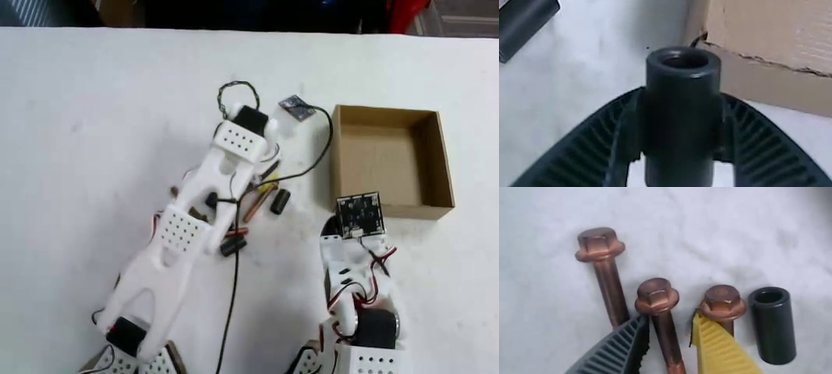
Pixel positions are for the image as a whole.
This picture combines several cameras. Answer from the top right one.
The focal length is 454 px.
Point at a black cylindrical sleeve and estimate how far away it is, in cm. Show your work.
Pixel: (683, 85)
Edge pixels: (641, 124), (720, 124)
Span in the image = 720 − 641 = 79 px
Real span ≈ 2.2 cm
Depth = focal length × real span ÷ span in the image = 454 × 2.2 ÷ 79 = 12.6 cm
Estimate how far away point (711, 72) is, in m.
0.119
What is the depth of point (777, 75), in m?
0.182
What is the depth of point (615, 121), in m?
0.116
